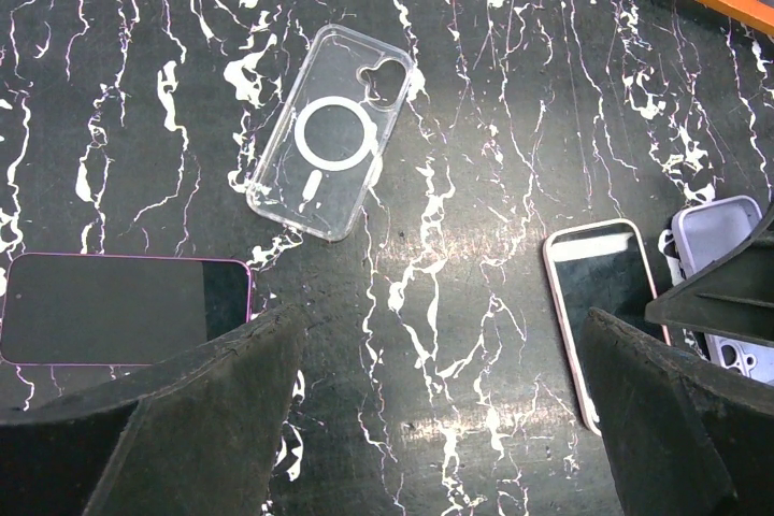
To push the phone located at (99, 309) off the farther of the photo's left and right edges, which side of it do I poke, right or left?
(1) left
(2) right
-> (1) left
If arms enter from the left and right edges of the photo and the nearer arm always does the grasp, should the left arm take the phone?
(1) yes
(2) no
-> (1) yes
